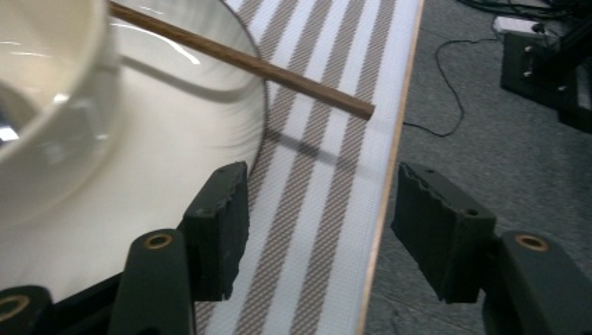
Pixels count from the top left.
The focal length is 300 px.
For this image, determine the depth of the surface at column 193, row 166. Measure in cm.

Its depth is about 14.6 centimeters.

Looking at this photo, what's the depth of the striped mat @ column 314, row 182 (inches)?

6.4 inches from the camera.

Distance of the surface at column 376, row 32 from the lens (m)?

It's about 0.215 meters away.

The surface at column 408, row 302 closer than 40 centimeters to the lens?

no

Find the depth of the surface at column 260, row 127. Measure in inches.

I'd say 5.2 inches.

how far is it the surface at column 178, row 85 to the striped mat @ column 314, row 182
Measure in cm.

About 9.0 centimeters apart.

